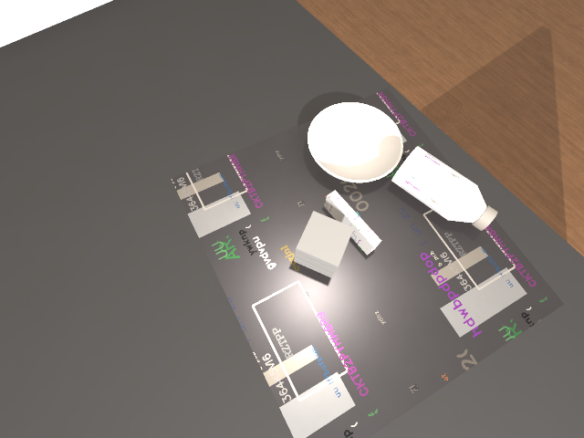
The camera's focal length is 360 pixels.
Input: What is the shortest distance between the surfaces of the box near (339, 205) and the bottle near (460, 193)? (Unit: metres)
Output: 0.074 m
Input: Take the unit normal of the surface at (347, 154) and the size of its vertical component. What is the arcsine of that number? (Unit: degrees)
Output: 90 deg
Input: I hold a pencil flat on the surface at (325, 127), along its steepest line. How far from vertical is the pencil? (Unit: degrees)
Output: 48 deg
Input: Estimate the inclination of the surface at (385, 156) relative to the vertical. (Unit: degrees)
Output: 52 deg
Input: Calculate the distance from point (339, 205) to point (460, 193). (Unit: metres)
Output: 0.143 m
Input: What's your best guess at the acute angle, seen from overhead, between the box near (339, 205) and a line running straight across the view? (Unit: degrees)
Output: 52 deg
